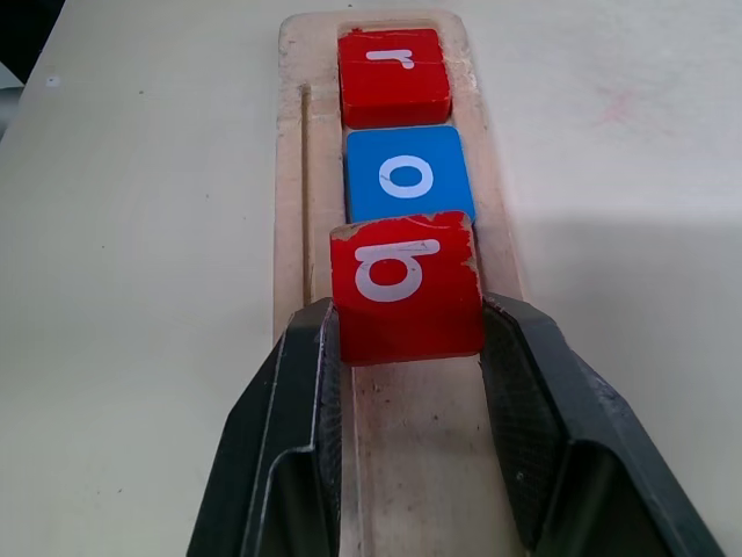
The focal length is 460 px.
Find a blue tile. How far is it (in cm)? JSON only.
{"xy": [406, 171], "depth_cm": 11.5}
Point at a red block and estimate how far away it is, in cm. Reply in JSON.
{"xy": [406, 279], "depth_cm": 9.5}
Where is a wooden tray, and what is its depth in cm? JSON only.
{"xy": [423, 490], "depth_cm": 9.0}
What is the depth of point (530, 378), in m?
0.067
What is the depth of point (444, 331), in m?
0.091
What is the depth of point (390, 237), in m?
0.098
